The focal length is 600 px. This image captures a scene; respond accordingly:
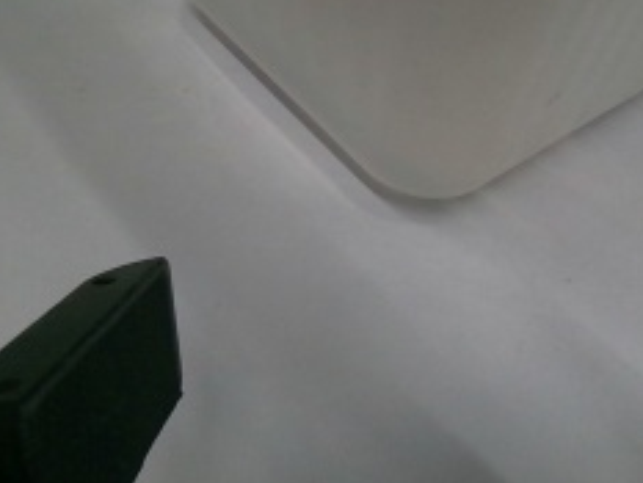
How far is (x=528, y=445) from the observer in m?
0.127

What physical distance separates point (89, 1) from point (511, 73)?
0.482 ft

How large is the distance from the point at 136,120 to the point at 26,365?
119 mm

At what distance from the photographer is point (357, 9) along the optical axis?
129 millimetres

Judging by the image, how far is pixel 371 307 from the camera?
144 millimetres

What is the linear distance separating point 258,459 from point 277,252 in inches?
2.00

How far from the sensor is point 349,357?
136 mm

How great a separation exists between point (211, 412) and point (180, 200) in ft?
0.188

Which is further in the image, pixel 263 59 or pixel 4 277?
pixel 263 59

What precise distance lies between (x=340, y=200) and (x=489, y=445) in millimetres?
74

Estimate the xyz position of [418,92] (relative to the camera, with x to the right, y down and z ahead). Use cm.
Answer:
(2.2, -3.3, 13.1)

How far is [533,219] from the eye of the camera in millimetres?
168

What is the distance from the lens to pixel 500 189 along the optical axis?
0.567ft

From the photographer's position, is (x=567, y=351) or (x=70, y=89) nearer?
(x=567, y=351)

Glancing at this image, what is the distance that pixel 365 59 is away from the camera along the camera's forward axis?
13.6cm

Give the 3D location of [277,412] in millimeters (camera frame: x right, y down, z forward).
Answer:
(-9, 36, 127)

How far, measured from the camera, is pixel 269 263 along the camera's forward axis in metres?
0.149

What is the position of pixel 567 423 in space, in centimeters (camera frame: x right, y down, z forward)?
(5.6, 4.2, 13.1)

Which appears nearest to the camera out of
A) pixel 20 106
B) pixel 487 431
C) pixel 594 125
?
pixel 487 431

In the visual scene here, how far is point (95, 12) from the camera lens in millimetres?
200

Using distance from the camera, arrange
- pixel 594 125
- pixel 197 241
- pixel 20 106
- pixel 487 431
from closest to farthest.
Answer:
pixel 487 431 < pixel 197 241 < pixel 20 106 < pixel 594 125

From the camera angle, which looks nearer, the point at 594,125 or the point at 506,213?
the point at 506,213
